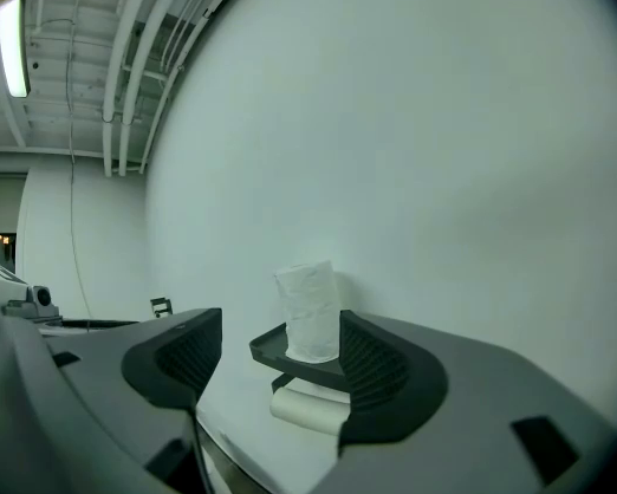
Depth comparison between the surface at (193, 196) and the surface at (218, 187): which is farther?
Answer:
The surface at (193, 196).
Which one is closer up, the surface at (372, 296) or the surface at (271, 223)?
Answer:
The surface at (372, 296).
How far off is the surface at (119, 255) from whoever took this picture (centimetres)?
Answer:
About 141.0 cm.
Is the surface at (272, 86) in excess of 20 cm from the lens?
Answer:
Yes.
